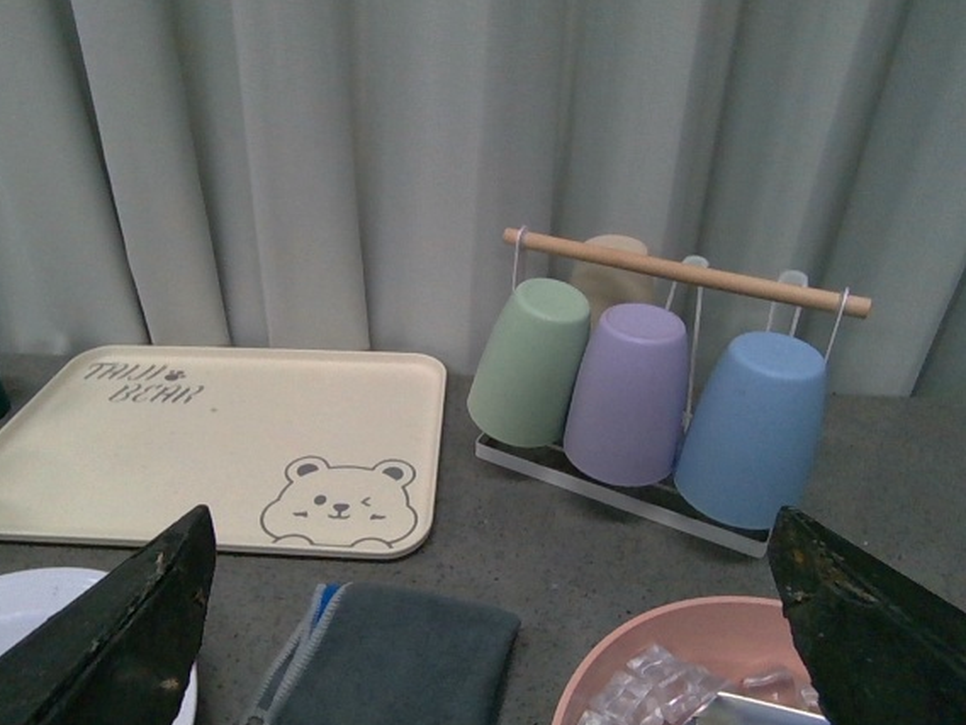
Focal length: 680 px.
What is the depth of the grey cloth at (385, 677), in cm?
38.9
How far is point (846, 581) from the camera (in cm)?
8.4
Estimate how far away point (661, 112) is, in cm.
54.1
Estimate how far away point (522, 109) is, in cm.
55.3
